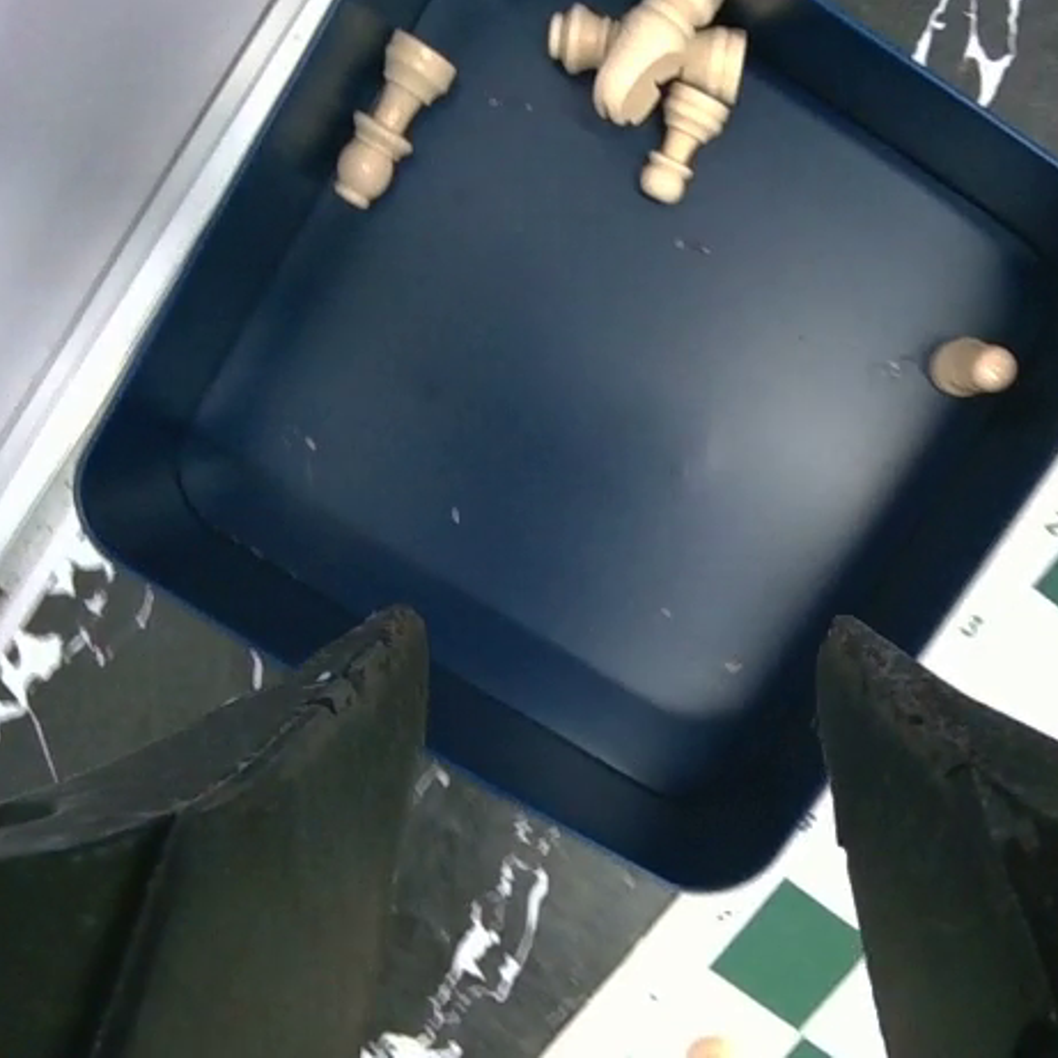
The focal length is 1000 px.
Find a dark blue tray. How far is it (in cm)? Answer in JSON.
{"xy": [533, 405], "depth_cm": 26.8}
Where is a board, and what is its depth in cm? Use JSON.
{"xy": [742, 976], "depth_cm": 29.5}
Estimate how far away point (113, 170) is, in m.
0.263
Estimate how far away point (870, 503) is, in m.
0.274
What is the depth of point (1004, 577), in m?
0.278
